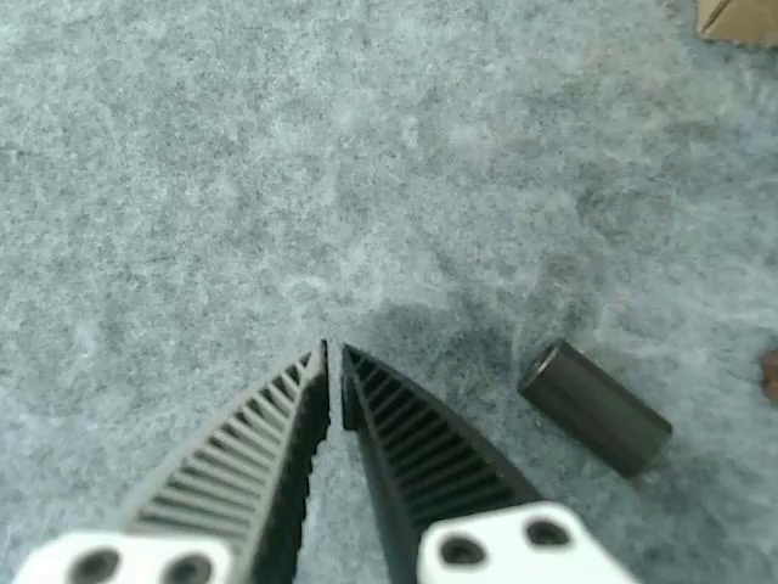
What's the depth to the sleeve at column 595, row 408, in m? 0.126 m.
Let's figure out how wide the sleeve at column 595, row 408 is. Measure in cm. 1.6 cm.
